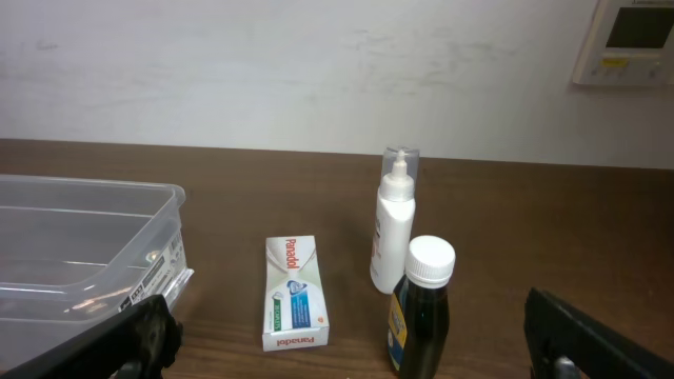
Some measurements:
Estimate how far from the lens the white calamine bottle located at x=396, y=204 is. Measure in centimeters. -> 28.6 centimeters
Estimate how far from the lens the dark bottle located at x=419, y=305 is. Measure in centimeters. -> 21.6 centimeters
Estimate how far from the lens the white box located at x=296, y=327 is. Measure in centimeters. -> 26.4 centimeters
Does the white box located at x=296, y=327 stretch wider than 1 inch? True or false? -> True
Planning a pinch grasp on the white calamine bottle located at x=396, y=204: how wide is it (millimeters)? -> 30 millimeters
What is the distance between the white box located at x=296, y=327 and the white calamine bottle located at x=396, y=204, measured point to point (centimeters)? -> 12.7 centimeters
